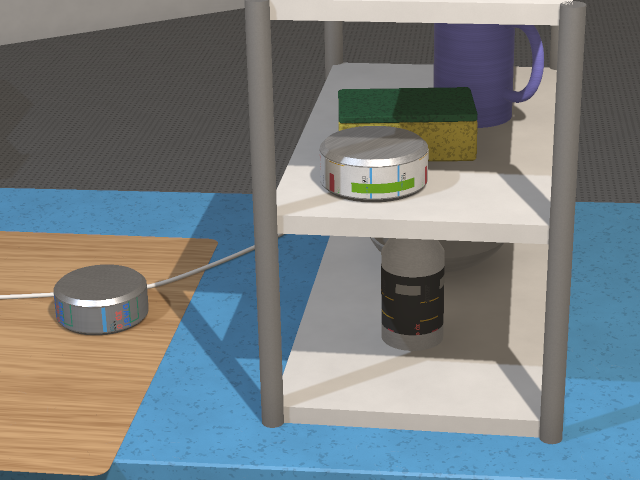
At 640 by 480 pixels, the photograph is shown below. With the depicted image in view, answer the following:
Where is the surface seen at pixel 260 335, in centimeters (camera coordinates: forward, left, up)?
(114.0, 4.6, -7.4)

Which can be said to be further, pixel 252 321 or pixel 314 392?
pixel 252 321

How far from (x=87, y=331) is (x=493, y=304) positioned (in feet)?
1.207

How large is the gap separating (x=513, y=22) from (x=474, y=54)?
0.228 m

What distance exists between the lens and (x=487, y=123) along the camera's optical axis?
1.273 m

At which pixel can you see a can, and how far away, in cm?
[101, 299], 130.9 cm

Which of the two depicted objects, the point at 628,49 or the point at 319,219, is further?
the point at 628,49

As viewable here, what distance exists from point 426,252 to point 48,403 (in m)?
0.338

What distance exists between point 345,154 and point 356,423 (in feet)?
0.713

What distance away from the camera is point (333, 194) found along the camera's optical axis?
44.83 inches

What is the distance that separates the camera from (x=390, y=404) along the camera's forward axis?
1.171m

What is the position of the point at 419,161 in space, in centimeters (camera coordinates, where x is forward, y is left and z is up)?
(112.3, -7.6, 6.0)

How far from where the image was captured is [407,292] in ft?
4.037

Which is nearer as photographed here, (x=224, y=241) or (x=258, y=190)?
(x=258, y=190)

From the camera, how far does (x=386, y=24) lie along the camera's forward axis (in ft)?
15.342

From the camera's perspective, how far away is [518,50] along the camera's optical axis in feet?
14.390

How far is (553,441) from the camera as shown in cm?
113.9

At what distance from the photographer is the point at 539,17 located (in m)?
1.014
